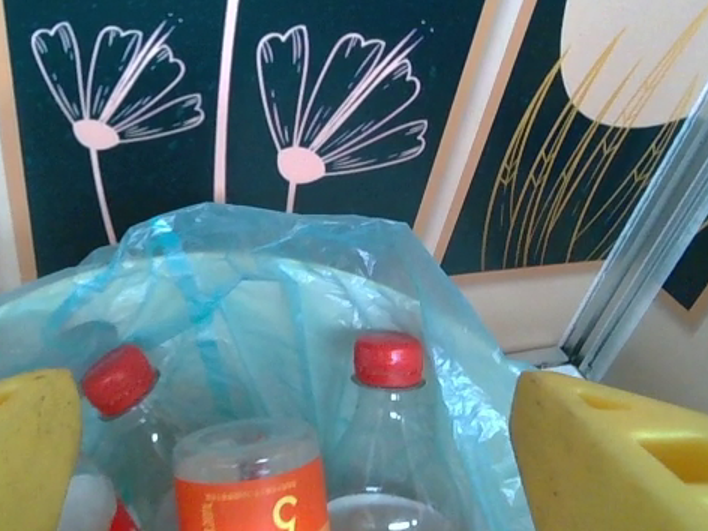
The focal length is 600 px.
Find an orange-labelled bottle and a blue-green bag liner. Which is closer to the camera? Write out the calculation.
Orange-labelled bottle: at (252, 480), depth ≈ 21.1 cm
Blue-green bag liner: at (261, 242), depth ≈ 27.1 cm
Comparison: 21.1 < 27.1
Closer: orange-labelled bottle
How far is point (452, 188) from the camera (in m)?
0.506
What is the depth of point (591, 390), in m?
0.082
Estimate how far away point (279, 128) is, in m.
0.424
